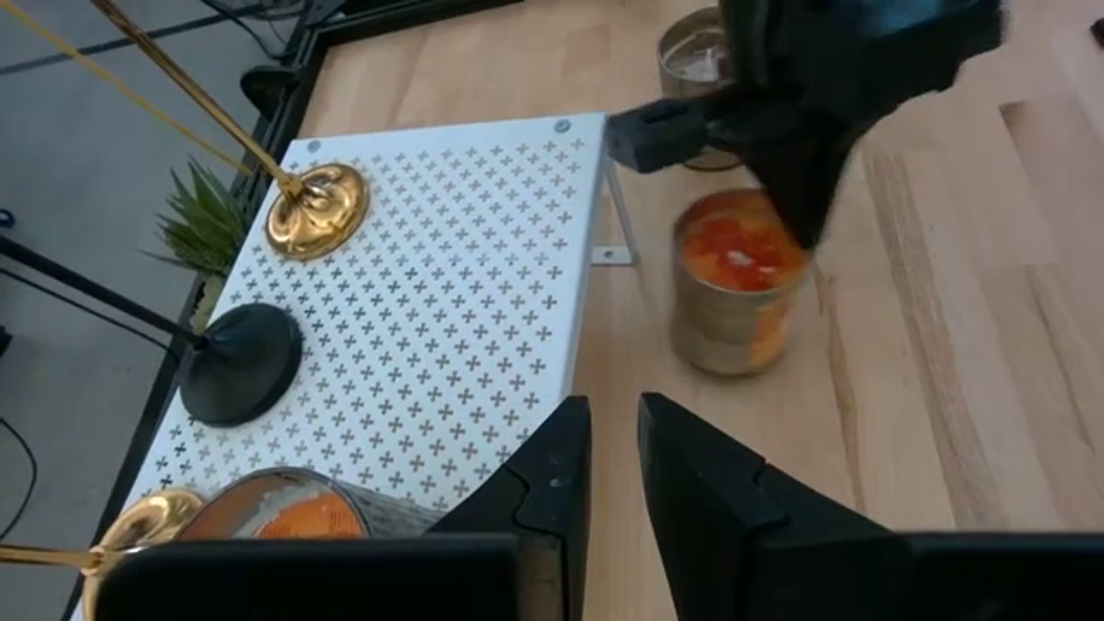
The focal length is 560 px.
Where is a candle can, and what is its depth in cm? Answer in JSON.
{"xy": [730, 318], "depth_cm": 31.2}
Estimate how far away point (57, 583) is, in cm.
145.8
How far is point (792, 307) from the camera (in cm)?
37.0
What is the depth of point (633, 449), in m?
0.357
